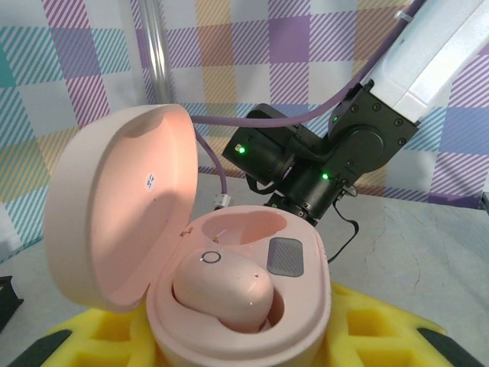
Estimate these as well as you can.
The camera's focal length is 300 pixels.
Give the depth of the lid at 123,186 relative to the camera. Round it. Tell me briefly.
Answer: About 3 inches from the camera.
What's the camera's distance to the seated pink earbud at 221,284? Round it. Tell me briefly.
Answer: It's about 2 inches away.
